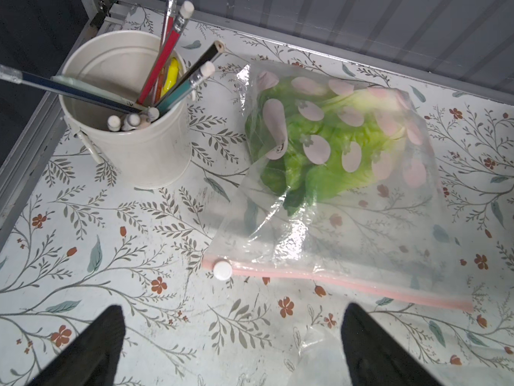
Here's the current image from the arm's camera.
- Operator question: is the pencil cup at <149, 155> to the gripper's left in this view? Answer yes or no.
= yes
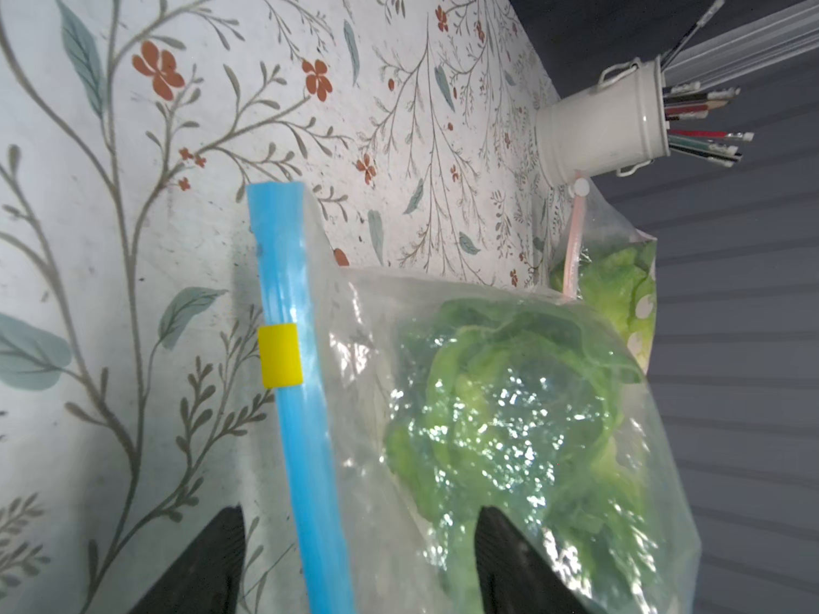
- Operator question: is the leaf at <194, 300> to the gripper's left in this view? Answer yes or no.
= yes
